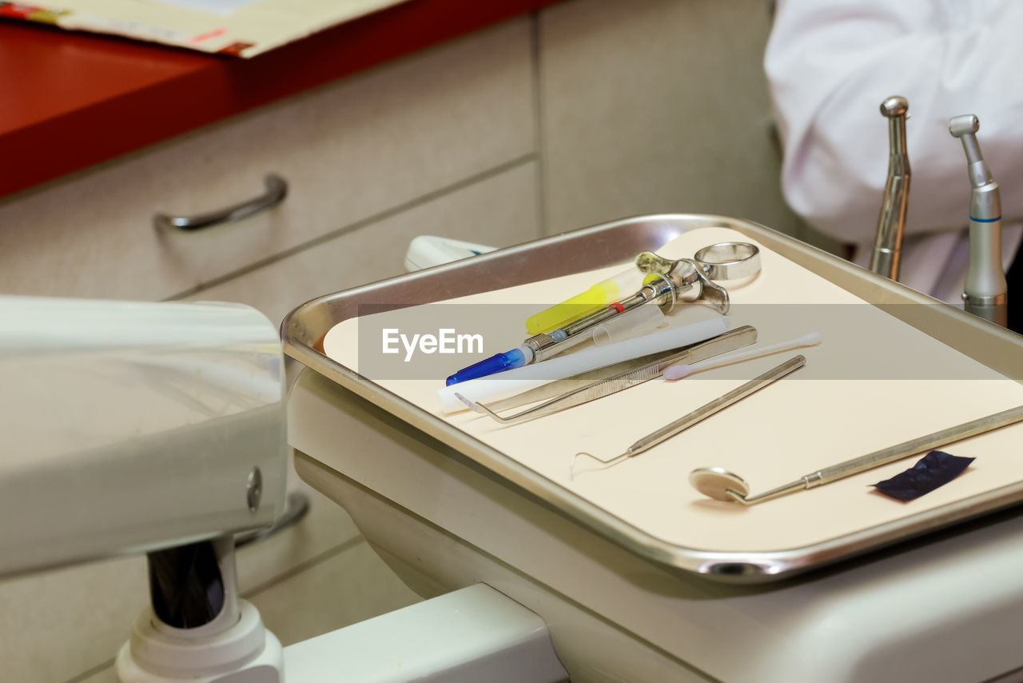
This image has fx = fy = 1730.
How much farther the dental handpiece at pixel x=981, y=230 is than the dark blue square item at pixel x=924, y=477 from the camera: 21 cm.
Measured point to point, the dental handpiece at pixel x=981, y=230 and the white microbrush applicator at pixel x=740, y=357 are 19 cm apart.
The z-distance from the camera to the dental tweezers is 78 cm.
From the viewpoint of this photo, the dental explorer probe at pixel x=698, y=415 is 74 cm away.
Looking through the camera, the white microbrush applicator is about 79 cm away.
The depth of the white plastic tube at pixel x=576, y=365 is 78 cm.
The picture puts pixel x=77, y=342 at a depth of 57 cm.
